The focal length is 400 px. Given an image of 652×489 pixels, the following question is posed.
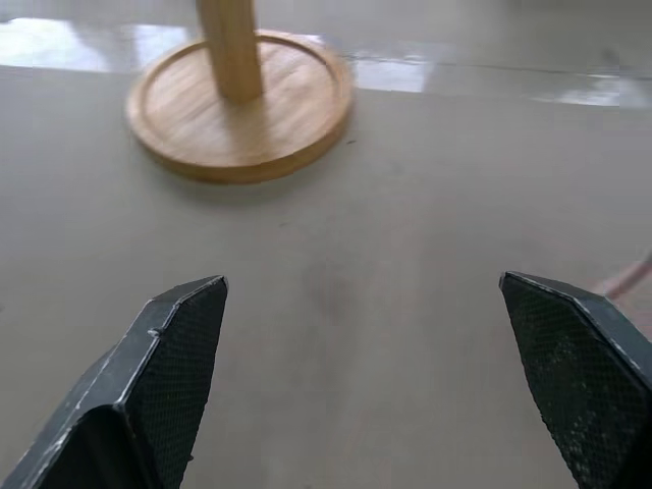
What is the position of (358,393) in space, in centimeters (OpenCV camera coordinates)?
(1.3, 5.3, 14.4)

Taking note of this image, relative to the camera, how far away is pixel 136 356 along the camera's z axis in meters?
0.063

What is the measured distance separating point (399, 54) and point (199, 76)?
0.127 metres

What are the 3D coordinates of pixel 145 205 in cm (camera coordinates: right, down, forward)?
(-8.5, -1.9, 19.3)

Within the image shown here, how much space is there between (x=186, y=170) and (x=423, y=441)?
0.521 ft

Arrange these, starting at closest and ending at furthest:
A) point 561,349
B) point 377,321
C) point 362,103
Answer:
point 561,349, point 377,321, point 362,103

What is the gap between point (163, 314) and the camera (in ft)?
0.237

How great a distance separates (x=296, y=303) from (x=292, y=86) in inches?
5.26

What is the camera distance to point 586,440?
69 millimetres

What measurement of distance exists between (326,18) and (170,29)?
109 millimetres

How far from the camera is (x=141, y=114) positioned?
0.709 ft

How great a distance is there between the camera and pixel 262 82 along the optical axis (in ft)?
0.741

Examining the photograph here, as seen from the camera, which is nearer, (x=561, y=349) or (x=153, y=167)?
(x=561, y=349)

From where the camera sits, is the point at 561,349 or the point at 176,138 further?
the point at 176,138

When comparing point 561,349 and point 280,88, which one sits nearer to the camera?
point 561,349

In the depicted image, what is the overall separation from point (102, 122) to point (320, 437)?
0.660 ft

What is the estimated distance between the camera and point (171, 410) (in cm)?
6.8

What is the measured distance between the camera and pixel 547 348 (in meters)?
0.081

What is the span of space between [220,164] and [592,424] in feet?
0.569

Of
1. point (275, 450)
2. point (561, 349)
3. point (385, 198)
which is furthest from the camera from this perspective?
point (385, 198)

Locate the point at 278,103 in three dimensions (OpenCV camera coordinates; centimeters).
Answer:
(-2.4, -7.8, 22.3)

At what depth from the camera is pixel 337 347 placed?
0.154m

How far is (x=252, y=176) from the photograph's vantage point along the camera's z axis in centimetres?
19.9
